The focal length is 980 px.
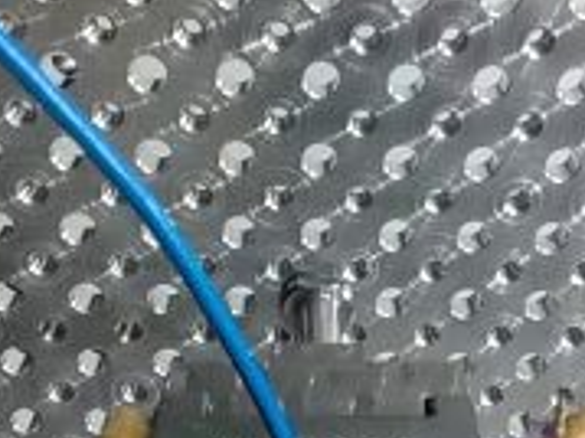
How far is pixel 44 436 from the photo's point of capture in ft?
0.914

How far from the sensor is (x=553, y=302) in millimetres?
257

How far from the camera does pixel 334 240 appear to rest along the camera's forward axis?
25.0cm

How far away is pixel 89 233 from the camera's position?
0.822ft

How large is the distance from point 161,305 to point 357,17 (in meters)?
0.091

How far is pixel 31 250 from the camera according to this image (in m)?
0.253

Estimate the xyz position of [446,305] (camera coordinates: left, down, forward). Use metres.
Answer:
(-0.041, 0.023, 0.258)

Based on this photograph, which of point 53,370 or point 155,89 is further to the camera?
point 53,370

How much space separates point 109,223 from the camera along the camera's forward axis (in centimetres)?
25.0

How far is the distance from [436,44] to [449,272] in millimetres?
60

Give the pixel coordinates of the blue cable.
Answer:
(63, 116)

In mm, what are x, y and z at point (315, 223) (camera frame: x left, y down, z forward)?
(-6, 1, 249)

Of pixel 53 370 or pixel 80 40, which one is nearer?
pixel 80 40

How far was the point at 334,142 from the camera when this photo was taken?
0.239 metres

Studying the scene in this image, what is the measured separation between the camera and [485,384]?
269mm

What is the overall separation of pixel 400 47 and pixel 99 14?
68mm

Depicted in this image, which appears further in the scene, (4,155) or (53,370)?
(53,370)

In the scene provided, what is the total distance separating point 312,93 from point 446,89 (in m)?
0.031
